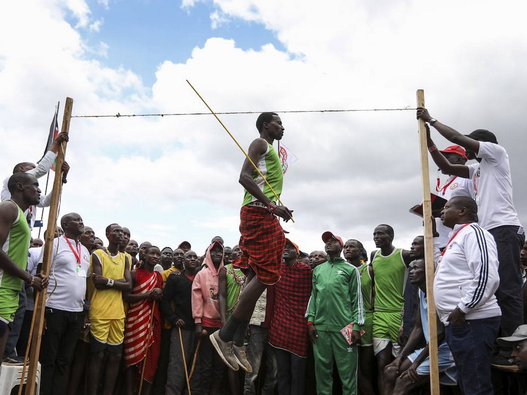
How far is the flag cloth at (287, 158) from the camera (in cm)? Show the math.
Edge pixels: (280, 144), (287, 171)
Physical size: about 32.9 cm
Size in the image = sqrt((287 - 280)^2 + (171 - 144)^2) = 28 px
Focal length: about 480 px
Distance = focal length * physical size / size in the image = 480 * 32.9 / 28 = 564.0 cm
